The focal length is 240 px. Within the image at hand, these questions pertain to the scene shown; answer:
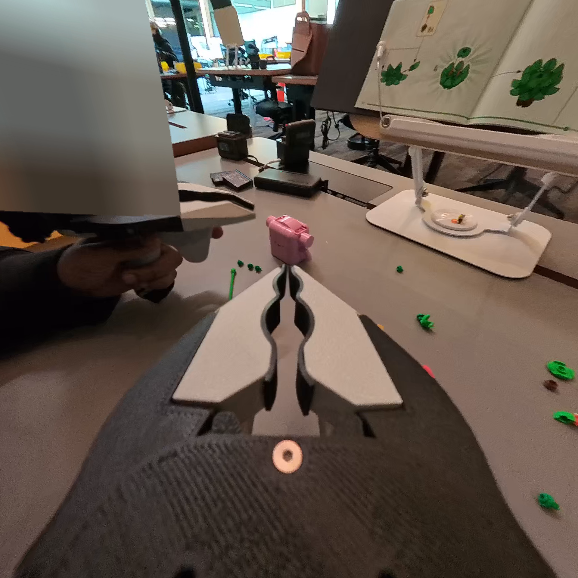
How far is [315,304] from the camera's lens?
0.10 m

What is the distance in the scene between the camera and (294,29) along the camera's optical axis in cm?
179.8

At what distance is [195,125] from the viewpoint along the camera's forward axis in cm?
82.7

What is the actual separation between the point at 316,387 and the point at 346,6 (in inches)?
18.23

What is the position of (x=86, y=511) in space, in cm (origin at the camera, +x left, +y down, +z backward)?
(3.8, 4.2, -4.6)

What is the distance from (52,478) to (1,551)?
35 mm

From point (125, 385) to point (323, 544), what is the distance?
23.3cm

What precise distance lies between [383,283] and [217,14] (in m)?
3.02

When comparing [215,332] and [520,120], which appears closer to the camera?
[215,332]

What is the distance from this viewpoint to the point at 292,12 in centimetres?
490.7

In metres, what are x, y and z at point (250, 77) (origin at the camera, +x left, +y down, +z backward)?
(0.352, -1.906, -2.188)

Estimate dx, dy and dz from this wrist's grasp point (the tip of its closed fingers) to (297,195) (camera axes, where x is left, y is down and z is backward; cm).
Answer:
(-1.6, -16.9, -32.3)

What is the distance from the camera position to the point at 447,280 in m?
0.29

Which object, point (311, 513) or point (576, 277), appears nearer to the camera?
point (311, 513)

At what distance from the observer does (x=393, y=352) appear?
0.08 m

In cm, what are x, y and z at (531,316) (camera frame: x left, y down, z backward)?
(-25.3, 2.8, -25.3)

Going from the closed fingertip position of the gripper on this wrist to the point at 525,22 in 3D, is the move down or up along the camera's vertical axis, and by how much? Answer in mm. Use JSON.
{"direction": "up", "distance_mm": 217}

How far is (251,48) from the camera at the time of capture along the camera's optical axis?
2.27 meters

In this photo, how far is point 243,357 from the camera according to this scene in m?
0.08

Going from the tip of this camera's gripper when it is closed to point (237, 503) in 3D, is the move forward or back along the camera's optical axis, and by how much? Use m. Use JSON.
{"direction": "back", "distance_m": 0.109}

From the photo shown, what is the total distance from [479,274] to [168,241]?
0.35 m

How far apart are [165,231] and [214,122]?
2.886 ft

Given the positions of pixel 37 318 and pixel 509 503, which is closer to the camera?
pixel 509 503

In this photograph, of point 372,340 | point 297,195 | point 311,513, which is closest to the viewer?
point 311,513

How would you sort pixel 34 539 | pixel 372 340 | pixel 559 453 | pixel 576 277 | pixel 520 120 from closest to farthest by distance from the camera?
pixel 372 340
pixel 34 539
pixel 559 453
pixel 520 120
pixel 576 277

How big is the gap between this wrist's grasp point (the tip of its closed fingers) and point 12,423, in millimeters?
255

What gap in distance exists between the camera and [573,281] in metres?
0.29
